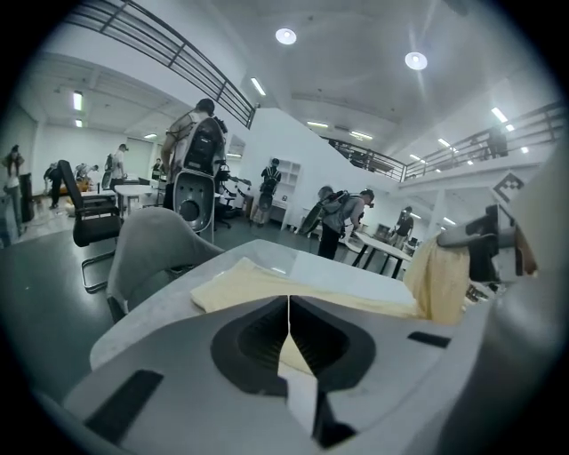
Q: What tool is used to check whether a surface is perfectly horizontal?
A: A spirit level
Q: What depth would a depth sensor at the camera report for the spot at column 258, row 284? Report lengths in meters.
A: 0.30 meters
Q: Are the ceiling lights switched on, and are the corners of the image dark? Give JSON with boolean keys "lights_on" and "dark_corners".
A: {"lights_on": true, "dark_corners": true}
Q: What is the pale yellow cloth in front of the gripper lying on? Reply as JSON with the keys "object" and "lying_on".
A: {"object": "pale yellow cloth", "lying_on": "white table"}
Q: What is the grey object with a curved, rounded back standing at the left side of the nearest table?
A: It is a grey chair.
